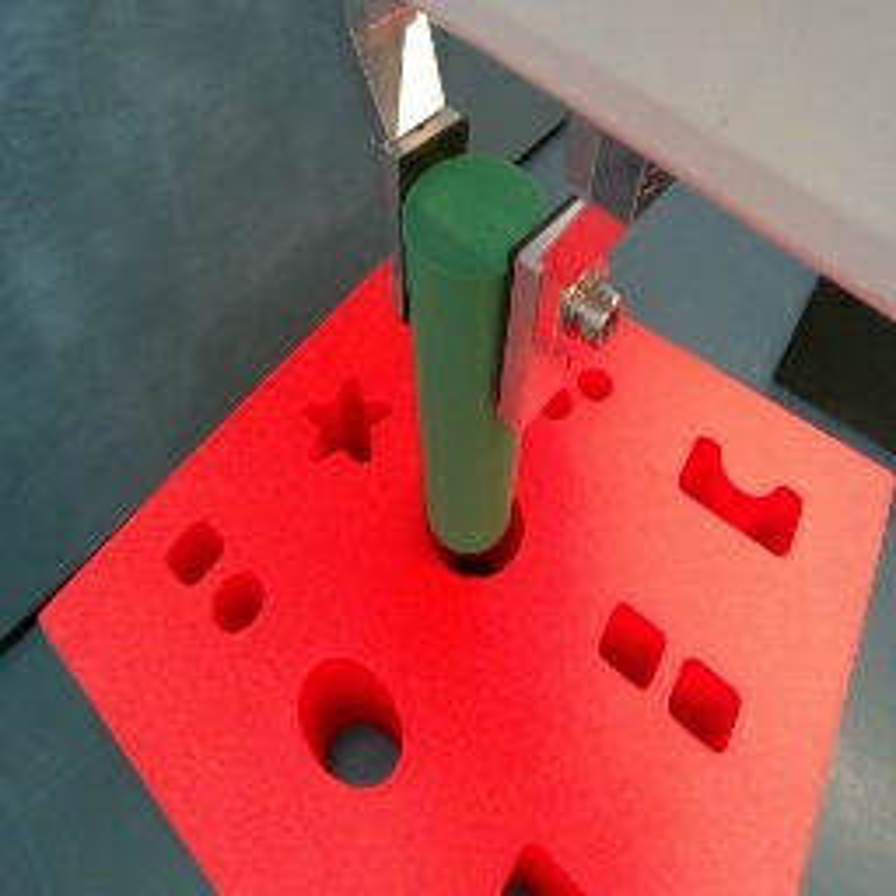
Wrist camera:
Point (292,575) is 5.0 cm above the table.
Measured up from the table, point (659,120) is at 19.0 cm.
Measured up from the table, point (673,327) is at 0.0 cm.
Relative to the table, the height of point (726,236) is 0.0 cm.
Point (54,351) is 5.6 cm above the table.
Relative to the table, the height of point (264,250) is 4.3 cm.
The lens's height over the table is 22.3 cm.
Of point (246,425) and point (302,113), point (302,113) is higher.
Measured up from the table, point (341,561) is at 5.0 cm.
